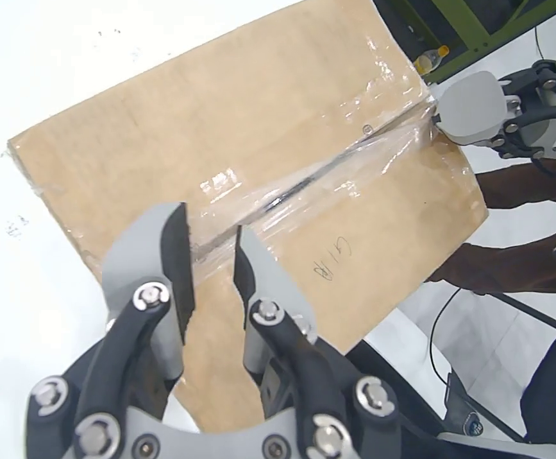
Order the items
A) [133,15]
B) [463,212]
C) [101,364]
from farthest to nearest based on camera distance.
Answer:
[133,15] > [463,212] > [101,364]

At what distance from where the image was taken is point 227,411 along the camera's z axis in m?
0.195

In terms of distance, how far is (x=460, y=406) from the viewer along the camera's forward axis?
0.868m

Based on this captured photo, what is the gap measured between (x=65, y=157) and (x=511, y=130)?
0.325 m

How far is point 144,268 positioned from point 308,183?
0.162 metres

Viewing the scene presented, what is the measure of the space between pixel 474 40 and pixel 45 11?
3.462ft

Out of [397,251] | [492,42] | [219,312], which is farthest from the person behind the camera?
[492,42]

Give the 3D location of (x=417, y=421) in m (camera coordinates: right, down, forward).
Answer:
(0.336, 0.464, 0.787)

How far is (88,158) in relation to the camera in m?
0.171

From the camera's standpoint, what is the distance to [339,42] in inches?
10.22

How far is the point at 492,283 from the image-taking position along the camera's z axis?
997mm

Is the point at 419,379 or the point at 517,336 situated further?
the point at 517,336

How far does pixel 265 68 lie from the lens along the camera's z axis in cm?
22.9

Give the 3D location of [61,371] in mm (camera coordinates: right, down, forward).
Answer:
(-225, 150, 277)

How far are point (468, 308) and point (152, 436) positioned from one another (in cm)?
163.6

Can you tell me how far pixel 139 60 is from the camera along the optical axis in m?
0.346

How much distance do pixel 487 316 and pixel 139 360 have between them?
5.687 ft

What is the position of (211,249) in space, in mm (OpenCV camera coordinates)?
(-43, 13, 200)

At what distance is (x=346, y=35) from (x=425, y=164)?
12.6 centimetres

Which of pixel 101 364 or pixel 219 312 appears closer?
pixel 101 364

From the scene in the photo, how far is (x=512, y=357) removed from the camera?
152.9 cm

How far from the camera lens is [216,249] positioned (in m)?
0.201
